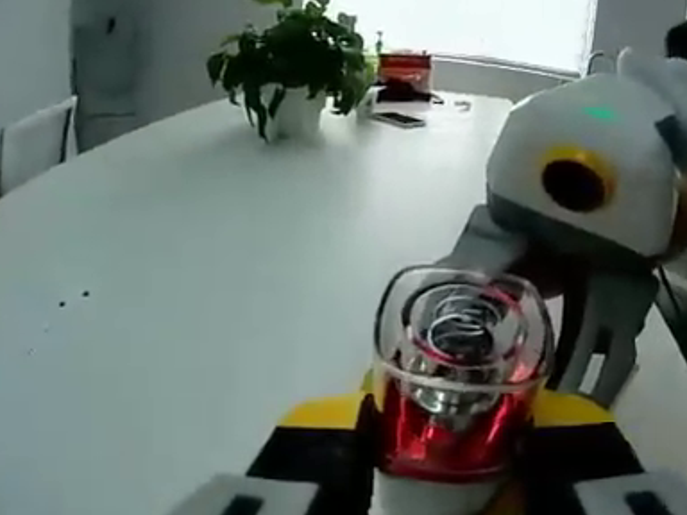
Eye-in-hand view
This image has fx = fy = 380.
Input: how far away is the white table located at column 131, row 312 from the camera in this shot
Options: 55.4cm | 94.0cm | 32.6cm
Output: 32.6cm
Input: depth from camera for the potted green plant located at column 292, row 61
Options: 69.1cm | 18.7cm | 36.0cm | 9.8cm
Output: 69.1cm
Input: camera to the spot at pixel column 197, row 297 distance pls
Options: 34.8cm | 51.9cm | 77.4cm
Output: 34.8cm
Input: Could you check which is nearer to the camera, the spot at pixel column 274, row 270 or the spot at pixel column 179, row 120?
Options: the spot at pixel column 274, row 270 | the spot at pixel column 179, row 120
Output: the spot at pixel column 274, row 270
